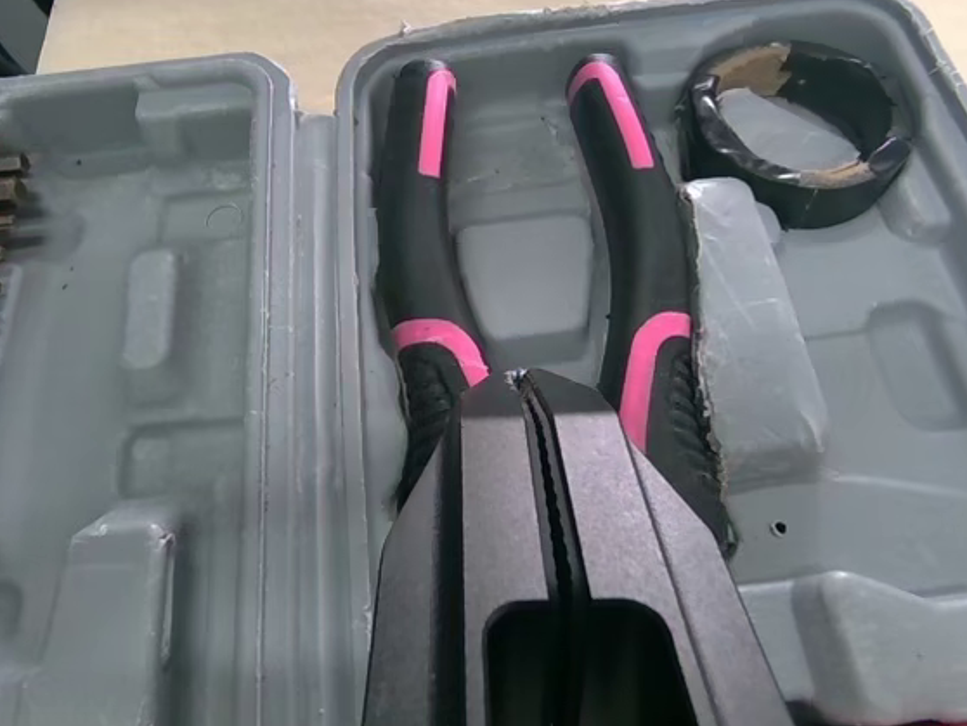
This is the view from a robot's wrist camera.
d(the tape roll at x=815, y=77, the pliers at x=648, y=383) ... 87mm.
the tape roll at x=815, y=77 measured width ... 44mm.
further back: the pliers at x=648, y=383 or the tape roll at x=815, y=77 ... The tape roll.
